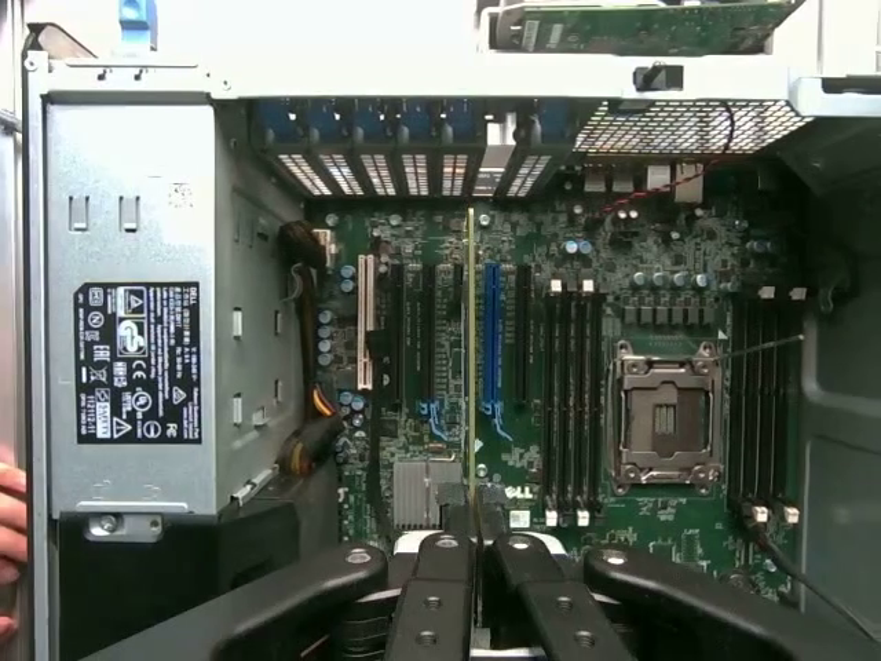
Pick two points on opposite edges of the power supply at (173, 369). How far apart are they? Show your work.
True size ≈ 16.3 cm
Endpoints: (173, 105), (173, 517)
Apparent size = 517 - 105 = 412 px
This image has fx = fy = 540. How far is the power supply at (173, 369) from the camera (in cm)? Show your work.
Depth = focal length × true size / apparent size = 540 × 16.3 / 412 = 21.4 cm
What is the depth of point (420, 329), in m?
0.358
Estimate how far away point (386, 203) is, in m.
0.357
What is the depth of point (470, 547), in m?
0.109
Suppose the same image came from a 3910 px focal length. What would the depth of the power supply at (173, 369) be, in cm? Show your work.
Depth = focal length × true size / apparent size = 3910 × 16.3 / 412 = 154.7 cm
